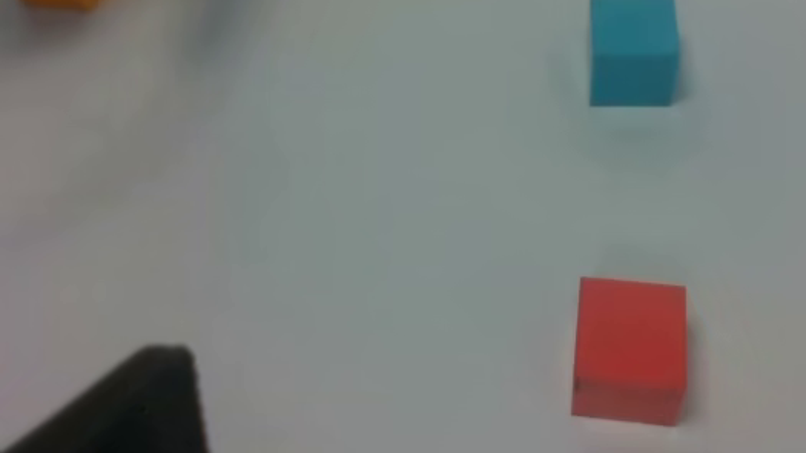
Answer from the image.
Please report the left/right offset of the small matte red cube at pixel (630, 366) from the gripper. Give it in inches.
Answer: right: 2.0 in
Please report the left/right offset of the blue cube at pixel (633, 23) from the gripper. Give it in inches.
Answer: right: 2.8 in
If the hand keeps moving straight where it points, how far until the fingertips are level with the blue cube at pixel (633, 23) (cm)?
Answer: 32.0 cm
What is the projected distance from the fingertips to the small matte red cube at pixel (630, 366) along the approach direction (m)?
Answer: 0.173 m
